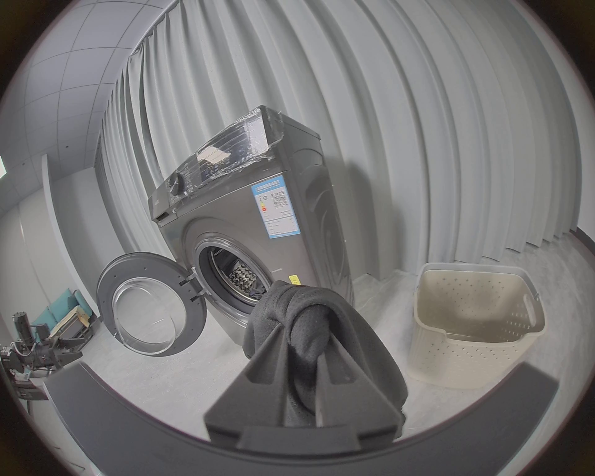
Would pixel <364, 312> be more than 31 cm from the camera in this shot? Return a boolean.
true

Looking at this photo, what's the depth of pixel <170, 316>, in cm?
Pixel <170, 316> sits about 47.4 cm away.

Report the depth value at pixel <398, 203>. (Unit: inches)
Maybe 29.3 in.

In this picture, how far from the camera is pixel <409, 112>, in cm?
About 48.8 cm.

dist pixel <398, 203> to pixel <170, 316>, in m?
My estimate is 1.147 m.

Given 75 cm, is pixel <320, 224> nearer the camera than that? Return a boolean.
true

